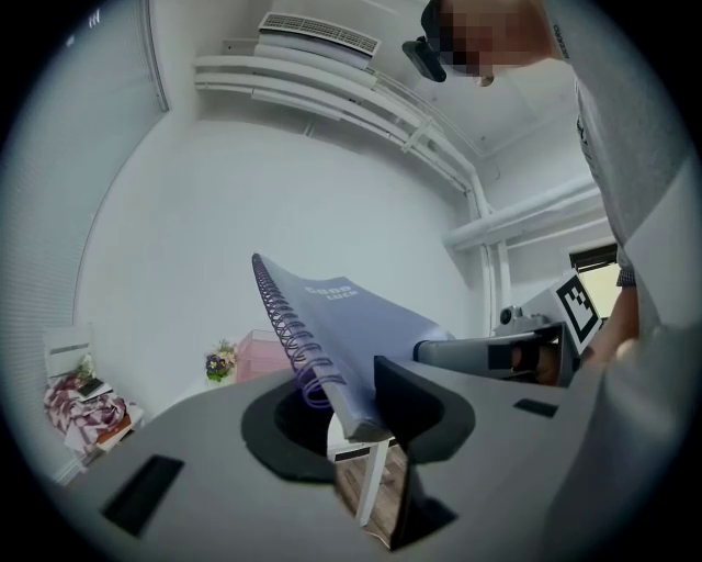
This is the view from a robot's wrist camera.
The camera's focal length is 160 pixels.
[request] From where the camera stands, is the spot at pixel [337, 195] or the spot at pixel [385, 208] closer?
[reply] The spot at pixel [337, 195]
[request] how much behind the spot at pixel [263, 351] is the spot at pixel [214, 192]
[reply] Approximately 0.5ft
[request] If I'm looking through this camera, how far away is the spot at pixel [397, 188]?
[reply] Approximately 5.1ft
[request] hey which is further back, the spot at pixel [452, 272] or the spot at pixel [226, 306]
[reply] The spot at pixel [452, 272]
